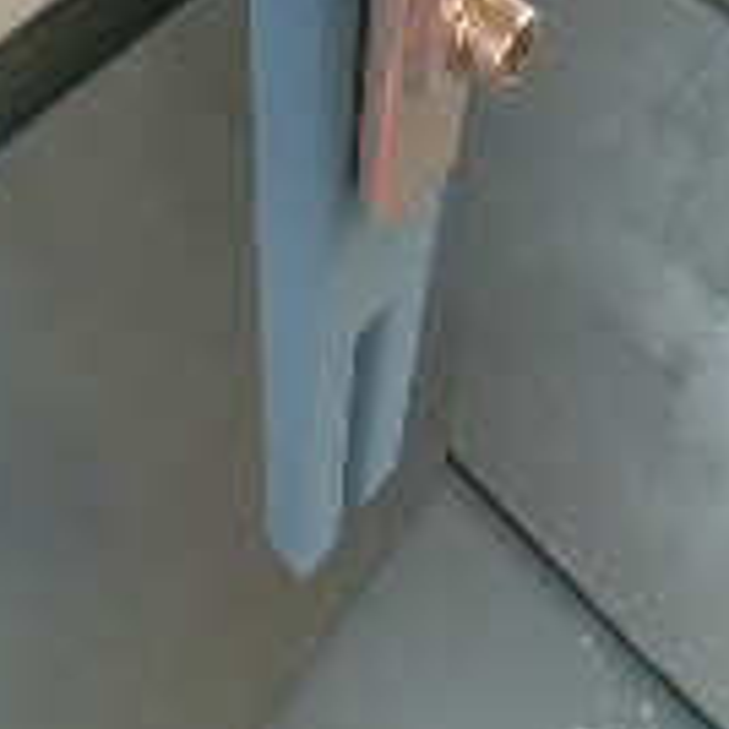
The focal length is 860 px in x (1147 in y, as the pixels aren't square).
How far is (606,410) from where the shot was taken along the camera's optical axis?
0.407 m

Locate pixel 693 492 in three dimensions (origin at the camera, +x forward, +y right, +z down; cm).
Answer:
(39.5, 14.6, 4.2)

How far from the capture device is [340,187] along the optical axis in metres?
0.146

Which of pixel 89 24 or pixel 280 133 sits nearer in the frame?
pixel 280 133

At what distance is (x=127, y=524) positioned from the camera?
319mm

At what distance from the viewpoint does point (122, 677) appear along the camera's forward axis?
321mm

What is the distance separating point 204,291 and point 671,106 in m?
0.224

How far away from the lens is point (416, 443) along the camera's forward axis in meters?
0.417

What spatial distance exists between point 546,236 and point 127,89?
0.208m

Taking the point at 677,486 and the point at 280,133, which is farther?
the point at 677,486

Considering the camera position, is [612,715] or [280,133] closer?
[280,133]

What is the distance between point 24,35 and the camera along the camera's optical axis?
0.333 meters

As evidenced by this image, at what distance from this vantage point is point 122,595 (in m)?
0.319

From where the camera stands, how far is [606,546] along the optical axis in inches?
16.07

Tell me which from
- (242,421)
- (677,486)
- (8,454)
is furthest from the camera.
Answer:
(677,486)

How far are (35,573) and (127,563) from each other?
36 mm

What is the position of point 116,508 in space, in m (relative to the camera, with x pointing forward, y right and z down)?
(0.315, -0.093, 0.040)

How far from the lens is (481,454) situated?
0.429 m

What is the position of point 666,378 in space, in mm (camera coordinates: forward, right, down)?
(398, 136, 4)

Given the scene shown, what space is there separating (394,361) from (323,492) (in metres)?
0.030

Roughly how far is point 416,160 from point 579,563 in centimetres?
30.3

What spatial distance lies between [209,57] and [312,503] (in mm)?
172

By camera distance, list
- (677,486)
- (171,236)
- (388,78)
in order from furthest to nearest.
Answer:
1. (677,486)
2. (171,236)
3. (388,78)
